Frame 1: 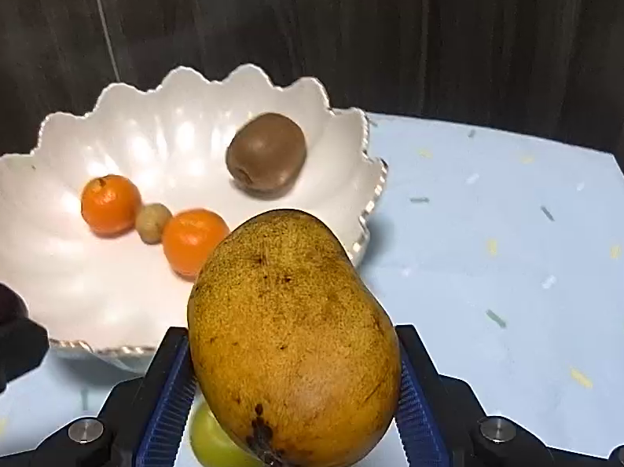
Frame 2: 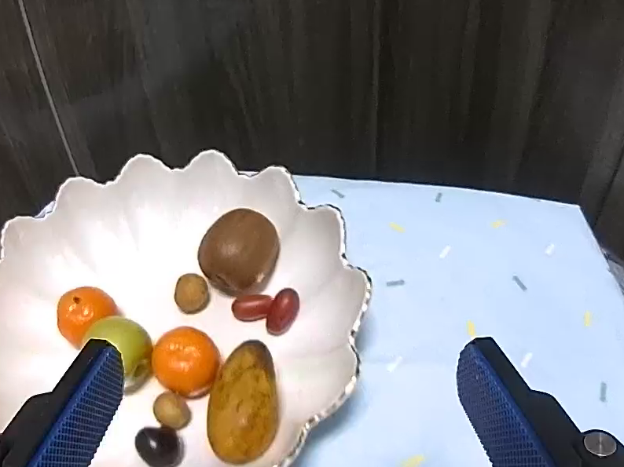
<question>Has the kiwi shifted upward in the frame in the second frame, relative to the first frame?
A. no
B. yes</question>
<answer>A</answer>
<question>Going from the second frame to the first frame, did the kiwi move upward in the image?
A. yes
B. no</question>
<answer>A</answer>
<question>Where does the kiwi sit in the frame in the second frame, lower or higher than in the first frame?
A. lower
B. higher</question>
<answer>A</answer>
